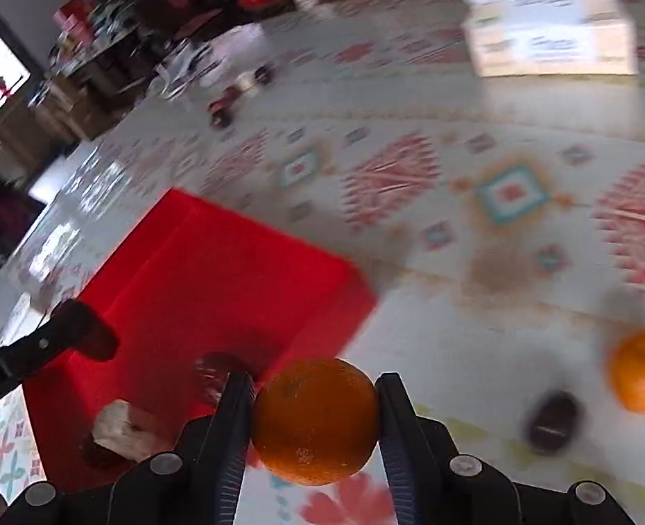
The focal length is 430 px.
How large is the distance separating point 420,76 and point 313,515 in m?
0.377

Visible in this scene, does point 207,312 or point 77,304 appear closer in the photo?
point 77,304

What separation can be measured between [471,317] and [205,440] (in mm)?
167

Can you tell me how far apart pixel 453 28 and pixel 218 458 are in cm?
49.7

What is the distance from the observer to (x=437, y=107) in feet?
1.106

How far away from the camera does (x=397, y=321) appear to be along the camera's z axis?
23.2 cm

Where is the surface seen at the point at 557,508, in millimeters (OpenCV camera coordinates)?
(45, 46, 62)

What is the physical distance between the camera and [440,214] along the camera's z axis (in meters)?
0.265

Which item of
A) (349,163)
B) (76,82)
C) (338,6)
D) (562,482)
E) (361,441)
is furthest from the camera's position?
(76,82)

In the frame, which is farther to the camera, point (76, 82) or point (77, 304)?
point (76, 82)

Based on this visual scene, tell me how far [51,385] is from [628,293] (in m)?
0.448

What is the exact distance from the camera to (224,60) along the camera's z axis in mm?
710

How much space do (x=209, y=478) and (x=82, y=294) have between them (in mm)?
338

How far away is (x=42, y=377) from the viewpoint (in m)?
0.328

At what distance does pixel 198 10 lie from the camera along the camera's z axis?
3129 mm

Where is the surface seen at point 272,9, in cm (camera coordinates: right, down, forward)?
(-32.2, -168.7, 246.8)

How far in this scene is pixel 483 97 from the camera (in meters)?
0.321

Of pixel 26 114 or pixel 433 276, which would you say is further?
pixel 26 114

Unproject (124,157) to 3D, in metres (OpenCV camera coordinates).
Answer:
(-0.320, -0.171, 0.624)

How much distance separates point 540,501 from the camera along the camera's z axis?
6.5 cm

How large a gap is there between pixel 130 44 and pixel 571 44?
4.059 metres

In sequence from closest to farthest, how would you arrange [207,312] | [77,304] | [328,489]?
[328,489] < [77,304] < [207,312]

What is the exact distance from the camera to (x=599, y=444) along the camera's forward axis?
14.5 cm
